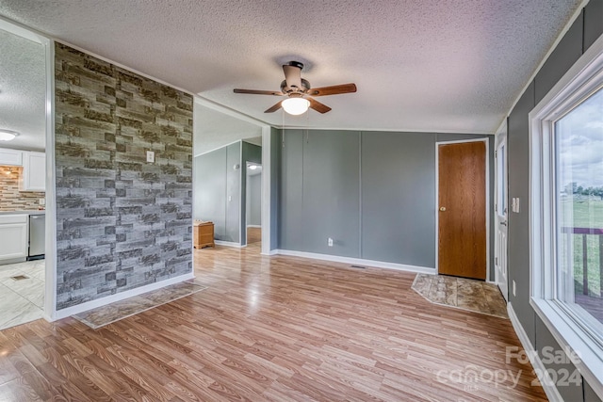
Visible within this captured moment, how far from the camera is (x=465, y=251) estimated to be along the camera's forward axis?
396 centimetres

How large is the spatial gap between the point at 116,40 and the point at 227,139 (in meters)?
3.88

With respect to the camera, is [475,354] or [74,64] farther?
[74,64]

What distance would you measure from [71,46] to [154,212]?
1.78m

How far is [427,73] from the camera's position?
7.63 ft

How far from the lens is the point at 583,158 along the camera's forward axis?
58.9 inches

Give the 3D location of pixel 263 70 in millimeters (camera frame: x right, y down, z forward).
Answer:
(-375, -1288, 2627)

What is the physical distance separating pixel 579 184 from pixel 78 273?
3.99 metres

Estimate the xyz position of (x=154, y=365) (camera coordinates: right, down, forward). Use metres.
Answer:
(-1.01, 1.14, 1.84)

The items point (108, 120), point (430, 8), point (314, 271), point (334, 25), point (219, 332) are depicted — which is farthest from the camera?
point (314, 271)

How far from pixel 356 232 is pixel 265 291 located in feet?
6.84

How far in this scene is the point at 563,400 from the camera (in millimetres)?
1400

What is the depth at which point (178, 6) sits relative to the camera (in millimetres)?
1774

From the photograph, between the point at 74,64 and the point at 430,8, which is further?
the point at 74,64

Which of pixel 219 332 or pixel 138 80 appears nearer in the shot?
pixel 219 332

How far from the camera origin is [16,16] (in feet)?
6.54

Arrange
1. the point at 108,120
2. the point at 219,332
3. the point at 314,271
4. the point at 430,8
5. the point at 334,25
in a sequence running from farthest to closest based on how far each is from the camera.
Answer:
the point at 314,271 > the point at 108,120 > the point at 219,332 > the point at 334,25 > the point at 430,8

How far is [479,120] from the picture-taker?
3338mm

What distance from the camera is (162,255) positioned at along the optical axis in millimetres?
3346

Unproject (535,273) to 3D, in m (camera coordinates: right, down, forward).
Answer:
(1.68, 0.52, 1.92)

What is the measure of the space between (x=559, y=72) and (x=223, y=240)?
6.25 m

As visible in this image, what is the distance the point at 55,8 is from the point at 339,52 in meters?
2.07

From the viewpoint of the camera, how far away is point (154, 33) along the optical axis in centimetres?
213
